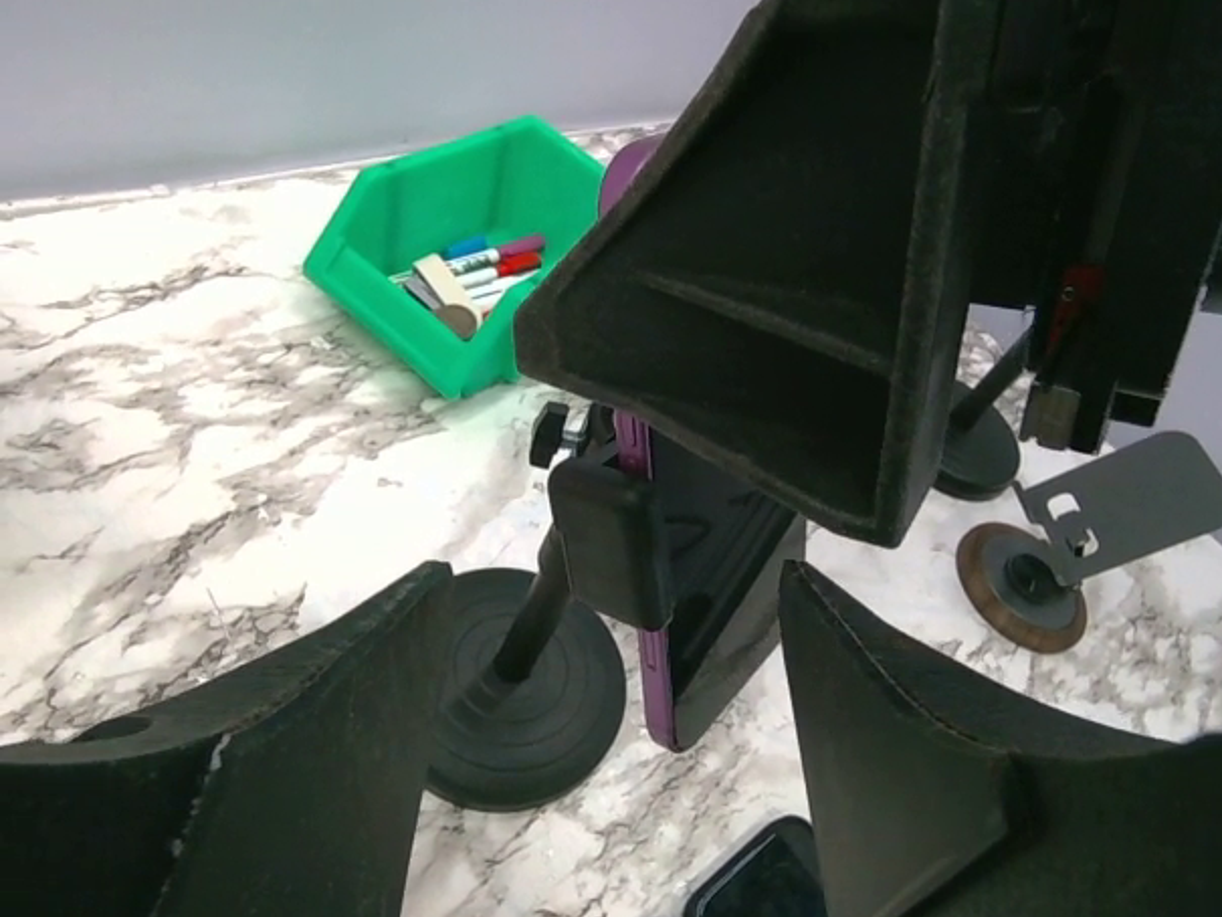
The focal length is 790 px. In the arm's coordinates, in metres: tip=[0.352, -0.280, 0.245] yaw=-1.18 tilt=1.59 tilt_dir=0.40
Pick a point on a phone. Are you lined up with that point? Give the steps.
Phone: at (760, 905)
Spot straight below the gripper: (617, 580)
Error right in the image ≈ 0.125 m
Error up in the image ≈ -0.001 m
Image right, in the arm's axes = (cos(yaw), sin(yaw)) = (cos(-1.18), sin(-1.18)) = (0.381, -0.925)
Image up, in the arm's axes = (-sin(yaw), cos(yaw)) = (0.925, 0.381)
Move = error right * image right + error up * image up = 0.125 * (0.381, -0.925) + (-0.001) * (0.925, 0.381) = (0.047, -0.116) m
New position = tip + move = (0.352, -0.280) + (0.047, -0.116) = (0.399, -0.396) m
Length of the move = sqrt(0.047^2 + (-0.116)^2) = 0.125 m
Lined up (within 0.02 m)? 0.125 >= 0.02, so no
